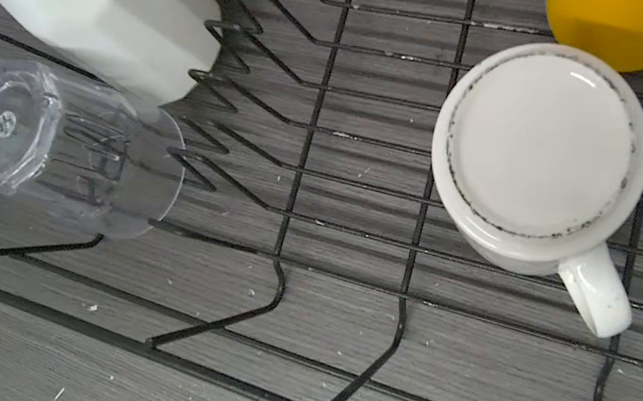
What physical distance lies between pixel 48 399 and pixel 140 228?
0.457 feet

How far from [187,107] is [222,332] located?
5.54 inches

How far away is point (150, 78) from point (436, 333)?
0.213 metres

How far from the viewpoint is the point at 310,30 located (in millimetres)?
354

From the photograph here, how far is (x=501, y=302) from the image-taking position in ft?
0.934

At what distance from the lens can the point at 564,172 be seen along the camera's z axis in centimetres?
18.7

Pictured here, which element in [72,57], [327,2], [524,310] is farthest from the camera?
[327,2]

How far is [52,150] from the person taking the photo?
273 millimetres

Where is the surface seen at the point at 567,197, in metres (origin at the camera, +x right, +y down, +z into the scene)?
(0.091, -0.001, 0.185)

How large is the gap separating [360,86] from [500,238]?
0.169 metres

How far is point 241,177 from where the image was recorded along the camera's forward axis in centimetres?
35.4

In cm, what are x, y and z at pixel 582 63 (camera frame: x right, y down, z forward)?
(10.1, -4.9, 19.4)

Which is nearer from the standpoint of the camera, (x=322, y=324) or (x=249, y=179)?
(x=322, y=324)

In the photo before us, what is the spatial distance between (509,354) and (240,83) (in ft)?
0.759

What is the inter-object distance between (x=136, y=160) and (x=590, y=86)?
0.236m

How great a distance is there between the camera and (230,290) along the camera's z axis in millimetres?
346

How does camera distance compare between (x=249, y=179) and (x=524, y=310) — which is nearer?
(x=524, y=310)

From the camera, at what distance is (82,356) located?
0.381 metres

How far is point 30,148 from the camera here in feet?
0.900

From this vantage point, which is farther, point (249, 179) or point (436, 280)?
point (249, 179)

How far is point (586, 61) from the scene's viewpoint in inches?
7.60

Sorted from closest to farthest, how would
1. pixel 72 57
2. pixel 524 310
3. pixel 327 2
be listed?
pixel 524 310, pixel 72 57, pixel 327 2

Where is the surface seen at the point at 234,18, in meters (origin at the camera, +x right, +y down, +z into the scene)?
(-0.056, -0.115, 0.376)
